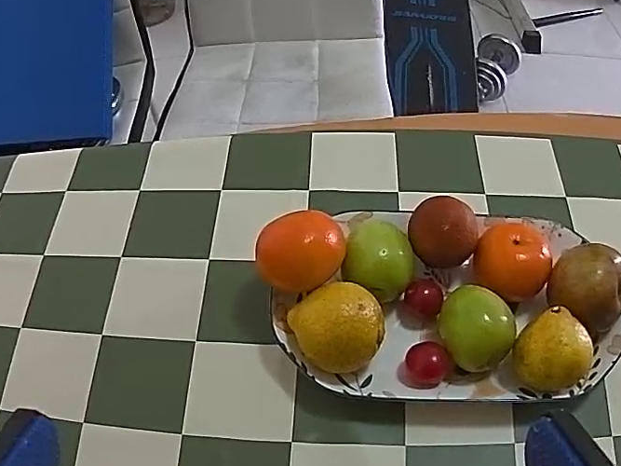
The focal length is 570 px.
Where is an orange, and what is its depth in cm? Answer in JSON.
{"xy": [303, 246], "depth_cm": 39.1}
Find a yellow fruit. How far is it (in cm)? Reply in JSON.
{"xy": [339, 322], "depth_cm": 36.7}
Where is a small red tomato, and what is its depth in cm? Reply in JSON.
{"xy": [426, 363], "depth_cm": 38.1}
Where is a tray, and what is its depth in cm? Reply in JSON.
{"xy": [380, 380], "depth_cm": 39.6}
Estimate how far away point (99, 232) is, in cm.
51.1
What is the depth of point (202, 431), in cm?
39.9
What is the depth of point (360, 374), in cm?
40.3
